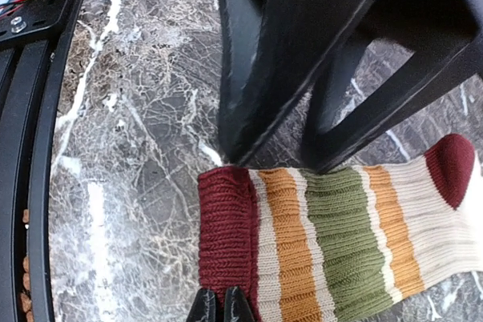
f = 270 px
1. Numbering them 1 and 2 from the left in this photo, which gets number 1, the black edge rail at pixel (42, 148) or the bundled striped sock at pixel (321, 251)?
the black edge rail
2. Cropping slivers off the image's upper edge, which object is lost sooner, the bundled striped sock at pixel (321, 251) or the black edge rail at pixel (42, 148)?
the black edge rail
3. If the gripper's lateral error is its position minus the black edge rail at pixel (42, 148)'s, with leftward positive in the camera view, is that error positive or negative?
negative
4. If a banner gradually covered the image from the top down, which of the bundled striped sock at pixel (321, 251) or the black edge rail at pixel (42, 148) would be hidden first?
the black edge rail
